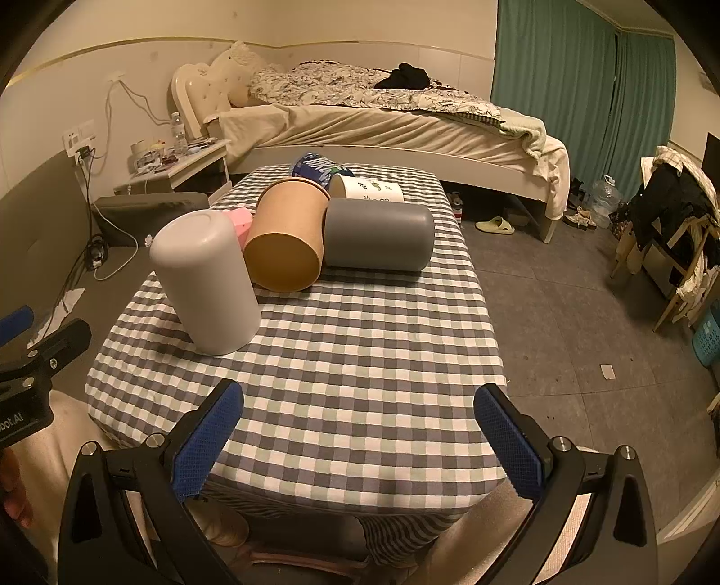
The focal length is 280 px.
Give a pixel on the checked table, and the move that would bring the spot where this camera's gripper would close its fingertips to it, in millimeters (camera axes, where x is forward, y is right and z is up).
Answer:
(360, 351), offset (87, 0, -2)

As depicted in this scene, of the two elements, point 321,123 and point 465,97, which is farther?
point 465,97

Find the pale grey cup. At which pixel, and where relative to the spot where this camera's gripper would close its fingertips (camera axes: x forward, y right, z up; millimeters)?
(207,283), offset (34, -102, 49)

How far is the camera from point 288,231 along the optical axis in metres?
0.21

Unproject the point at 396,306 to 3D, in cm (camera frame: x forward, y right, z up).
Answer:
(25.1, 3.3, -0.4)

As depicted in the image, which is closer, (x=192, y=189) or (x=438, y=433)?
(x=438, y=433)

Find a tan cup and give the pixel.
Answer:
(288,242)

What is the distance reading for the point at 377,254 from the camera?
255 mm

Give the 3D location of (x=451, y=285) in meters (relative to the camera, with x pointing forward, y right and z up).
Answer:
(0.273, 0.093, 0.016)

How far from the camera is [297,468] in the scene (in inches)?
5.86

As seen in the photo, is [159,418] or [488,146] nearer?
[159,418]

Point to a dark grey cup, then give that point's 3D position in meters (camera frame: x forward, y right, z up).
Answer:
(377, 233), at (0.244, 0.016, 0.061)

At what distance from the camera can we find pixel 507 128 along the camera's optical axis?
95.5cm

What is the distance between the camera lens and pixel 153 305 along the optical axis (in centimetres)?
24.2

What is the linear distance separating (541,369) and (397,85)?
1772mm

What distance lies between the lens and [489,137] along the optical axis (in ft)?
3.40

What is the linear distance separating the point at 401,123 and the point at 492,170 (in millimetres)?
487

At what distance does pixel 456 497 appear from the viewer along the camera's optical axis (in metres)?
0.14

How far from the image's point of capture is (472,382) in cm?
19.5

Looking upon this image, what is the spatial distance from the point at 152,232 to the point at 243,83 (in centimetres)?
135.7

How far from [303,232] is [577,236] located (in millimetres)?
2074
